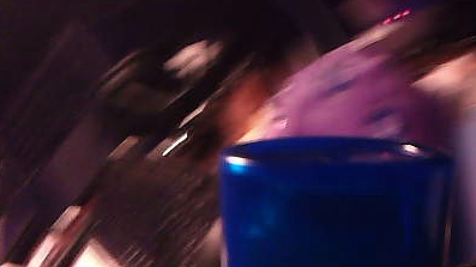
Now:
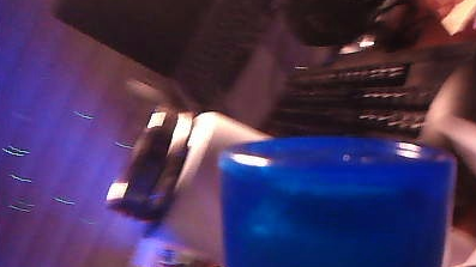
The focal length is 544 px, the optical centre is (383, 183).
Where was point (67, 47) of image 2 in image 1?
out of view
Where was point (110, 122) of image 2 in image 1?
out of view
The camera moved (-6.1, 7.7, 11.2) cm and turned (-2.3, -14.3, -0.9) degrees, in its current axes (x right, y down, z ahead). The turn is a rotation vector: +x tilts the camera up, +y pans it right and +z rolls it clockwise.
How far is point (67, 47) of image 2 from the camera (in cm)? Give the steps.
In image 1: out of view, so can't triangulate
Estimated depth ≈ 114.9 cm
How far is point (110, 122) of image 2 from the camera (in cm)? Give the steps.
In image 1: out of view, so can't triangulate
Estimated depth ≈ 120.5 cm
